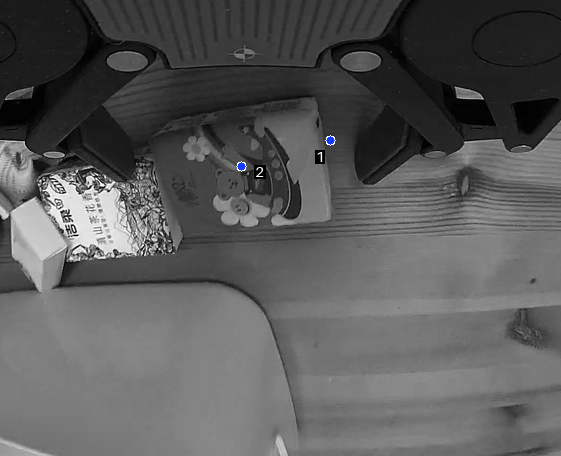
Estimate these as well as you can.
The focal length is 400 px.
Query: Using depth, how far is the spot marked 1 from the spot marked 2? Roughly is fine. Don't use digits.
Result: four centimetres
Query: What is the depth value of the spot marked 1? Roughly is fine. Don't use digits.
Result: sixteen centimetres
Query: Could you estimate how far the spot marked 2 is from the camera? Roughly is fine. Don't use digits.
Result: fourteen centimetres
